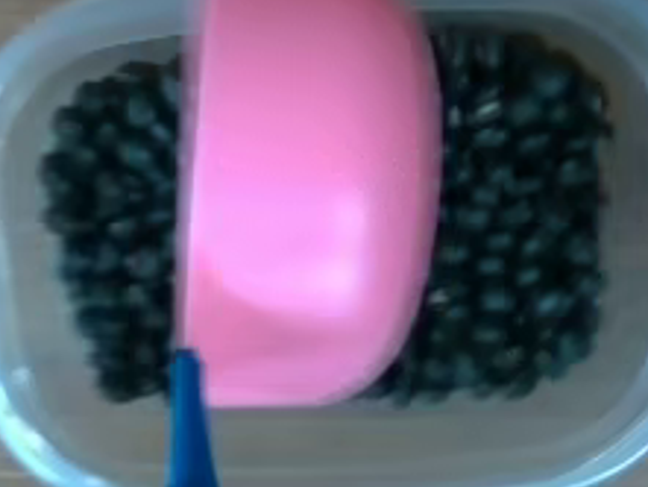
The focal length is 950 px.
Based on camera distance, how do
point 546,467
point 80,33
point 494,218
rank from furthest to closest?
point 494,218, point 546,467, point 80,33

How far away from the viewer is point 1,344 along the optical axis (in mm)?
206

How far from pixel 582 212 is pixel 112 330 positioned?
11.9 centimetres

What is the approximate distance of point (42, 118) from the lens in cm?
21.5

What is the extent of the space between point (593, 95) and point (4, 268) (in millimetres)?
138

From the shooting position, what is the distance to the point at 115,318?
241 millimetres

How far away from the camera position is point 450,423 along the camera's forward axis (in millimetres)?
242

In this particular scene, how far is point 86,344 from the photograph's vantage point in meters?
0.24

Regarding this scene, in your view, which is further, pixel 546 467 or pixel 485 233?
pixel 485 233

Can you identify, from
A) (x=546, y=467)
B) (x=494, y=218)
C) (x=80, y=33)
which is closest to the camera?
(x=80, y=33)

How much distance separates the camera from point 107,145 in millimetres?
228

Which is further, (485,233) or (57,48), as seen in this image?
(485,233)

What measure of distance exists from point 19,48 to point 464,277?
0.12 meters

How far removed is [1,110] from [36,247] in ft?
0.13

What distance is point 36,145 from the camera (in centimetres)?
21.9

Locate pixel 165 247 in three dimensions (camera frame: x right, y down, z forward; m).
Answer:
(-0.041, 0.001, 0.239)

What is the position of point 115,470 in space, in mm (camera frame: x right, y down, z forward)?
(-49, 53, 215)

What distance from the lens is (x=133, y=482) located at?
21.4 centimetres

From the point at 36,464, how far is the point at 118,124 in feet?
0.27

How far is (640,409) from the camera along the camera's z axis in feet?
0.70

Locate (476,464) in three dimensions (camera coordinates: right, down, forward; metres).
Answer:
(0.034, 0.051, 0.223)
